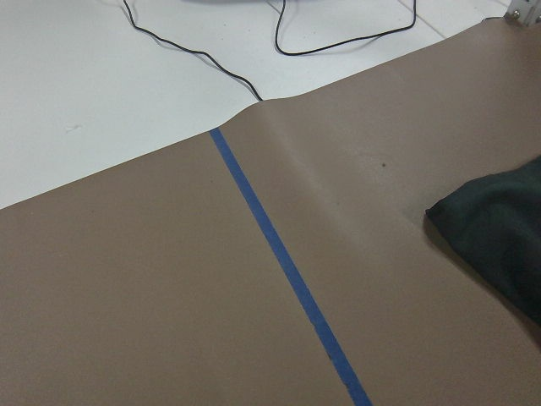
> Is the gap between the camera and pixel (6,193) smaller than 29 centimetres? True or false?
False.
> How much extra distance from the camera does pixel (357,115) have compared with pixel (178,353)? Answer in centimeters. Leave out the unit.
11.1
> In three-dimensional space, how far apart are pixel (178,353) and pixel (43,138)? Answer in centimeters. Leave out the unit.
40.8
> Estimate how far from the lens pixel (43,138) is. Answer in centimeters. Leave out the unit.
53.4
> please estimate depth for pixel (7,243)
Answer in centimeters. Leave out the unit.
32.9
